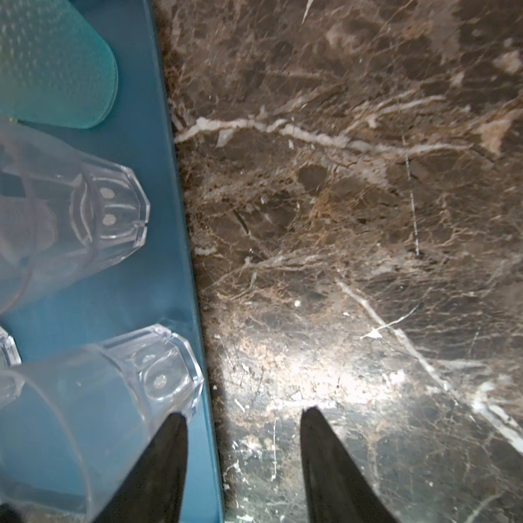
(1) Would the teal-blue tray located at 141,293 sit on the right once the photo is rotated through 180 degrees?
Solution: Yes
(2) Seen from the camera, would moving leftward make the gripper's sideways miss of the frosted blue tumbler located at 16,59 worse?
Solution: No
